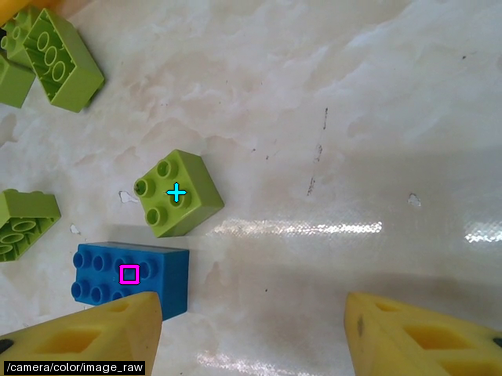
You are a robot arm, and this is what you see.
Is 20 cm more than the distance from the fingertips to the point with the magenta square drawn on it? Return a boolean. True
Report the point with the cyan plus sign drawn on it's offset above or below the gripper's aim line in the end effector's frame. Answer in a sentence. Offset is 1.1 cm up.
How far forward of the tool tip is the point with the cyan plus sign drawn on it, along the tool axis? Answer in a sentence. It's 5.8 cm.
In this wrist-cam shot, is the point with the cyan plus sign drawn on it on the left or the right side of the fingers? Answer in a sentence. I'd say left.
